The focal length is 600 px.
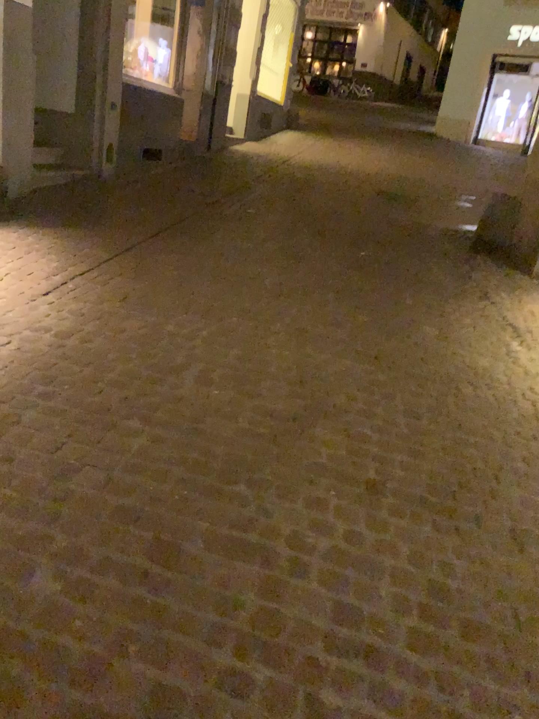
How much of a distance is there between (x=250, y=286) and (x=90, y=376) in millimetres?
1659

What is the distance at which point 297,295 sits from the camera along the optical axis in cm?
402

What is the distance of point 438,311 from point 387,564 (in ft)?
8.71

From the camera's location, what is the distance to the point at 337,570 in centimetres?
179

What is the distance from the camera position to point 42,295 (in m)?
3.37

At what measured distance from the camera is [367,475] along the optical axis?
90.0 inches

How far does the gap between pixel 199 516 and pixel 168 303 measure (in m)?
1.86

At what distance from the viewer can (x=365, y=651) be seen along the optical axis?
60.9 inches

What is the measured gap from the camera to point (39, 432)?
2.16 metres

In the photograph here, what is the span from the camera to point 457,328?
13.0 ft

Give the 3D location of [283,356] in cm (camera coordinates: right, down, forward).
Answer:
(8, 3, 309)

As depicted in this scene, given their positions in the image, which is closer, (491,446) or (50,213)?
(491,446)

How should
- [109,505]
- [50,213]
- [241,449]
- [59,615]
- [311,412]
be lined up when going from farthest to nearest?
[50,213] → [311,412] → [241,449] → [109,505] → [59,615]

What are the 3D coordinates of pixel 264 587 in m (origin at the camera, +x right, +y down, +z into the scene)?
(-0.01, 0.66, 1.67)

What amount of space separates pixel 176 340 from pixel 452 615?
1.86 meters

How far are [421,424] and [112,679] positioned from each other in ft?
5.88

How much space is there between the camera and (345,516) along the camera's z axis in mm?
2025

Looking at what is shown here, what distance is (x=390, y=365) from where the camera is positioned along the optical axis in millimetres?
3232

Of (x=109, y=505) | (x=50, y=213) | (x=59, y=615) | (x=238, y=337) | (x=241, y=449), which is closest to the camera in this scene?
(x=59, y=615)

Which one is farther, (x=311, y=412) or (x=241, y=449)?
(x=311, y=412)

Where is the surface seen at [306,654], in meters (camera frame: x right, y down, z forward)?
(0.09, 0.76, 1.50)

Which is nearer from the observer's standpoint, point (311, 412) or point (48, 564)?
point (48, 564)

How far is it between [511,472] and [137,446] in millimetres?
1556
